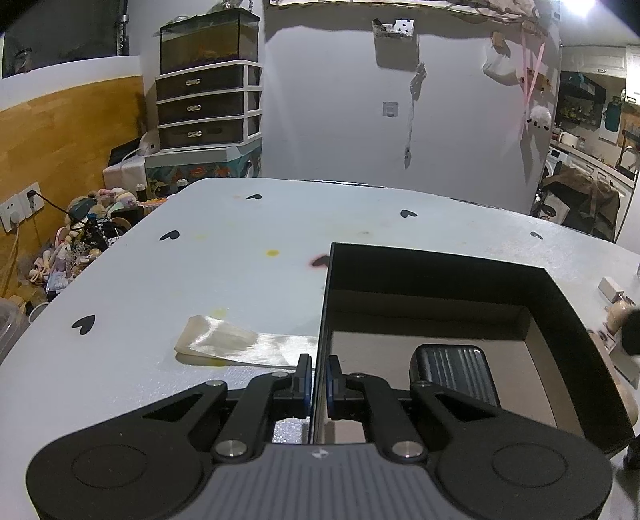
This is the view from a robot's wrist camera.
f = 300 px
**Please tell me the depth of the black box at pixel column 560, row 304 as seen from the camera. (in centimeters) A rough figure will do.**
Around 18 cm.

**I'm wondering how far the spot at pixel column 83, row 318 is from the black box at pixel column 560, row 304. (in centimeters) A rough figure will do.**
Around 44 cm.

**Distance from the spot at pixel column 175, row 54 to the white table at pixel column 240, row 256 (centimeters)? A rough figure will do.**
Around 89 cm.

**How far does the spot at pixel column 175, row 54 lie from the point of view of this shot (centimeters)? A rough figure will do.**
Around 66 cm.

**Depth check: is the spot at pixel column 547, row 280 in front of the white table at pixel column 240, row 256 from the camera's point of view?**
Yes.

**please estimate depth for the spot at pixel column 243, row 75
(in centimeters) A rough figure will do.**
Around 70 cm.

